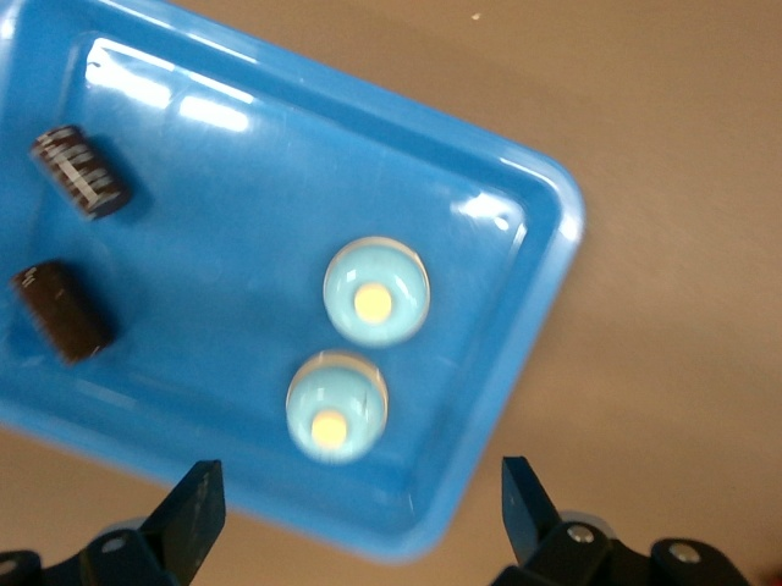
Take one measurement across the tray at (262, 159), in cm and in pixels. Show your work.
True size ≈ 26.4 cm
Edges: (157, 478), (311, 61)
Size in pixels = √((311 − 157)² + (478 − 61)²) = 445 px
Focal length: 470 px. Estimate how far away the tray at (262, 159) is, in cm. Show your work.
Depth = focal length × true size ÷ size in pixels = 470 × 26.4 ÷ 445 = 27.9 cm
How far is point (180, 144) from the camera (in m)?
0.282
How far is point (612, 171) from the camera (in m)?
0.280
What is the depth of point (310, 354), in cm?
30.6
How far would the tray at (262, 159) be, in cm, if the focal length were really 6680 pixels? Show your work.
Depth = focal length × true size ÷ size in pixels = 6680 × 26.4 ÷ 445 = 396.3 cm
